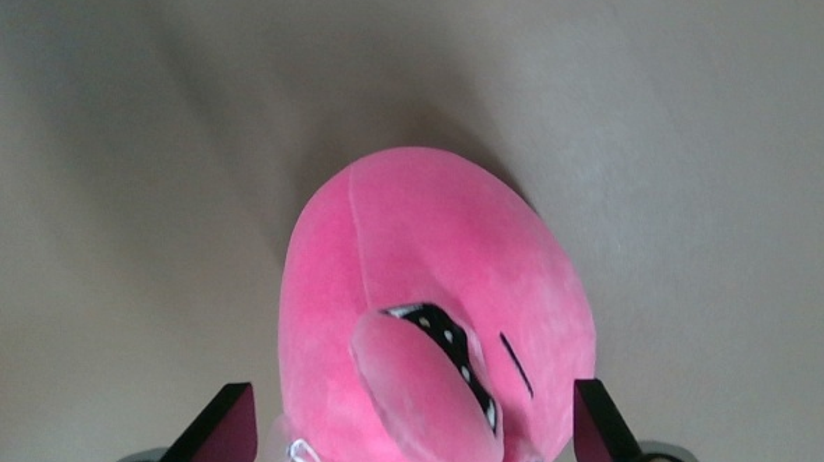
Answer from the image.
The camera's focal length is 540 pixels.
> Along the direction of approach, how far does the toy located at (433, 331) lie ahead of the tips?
9 mm
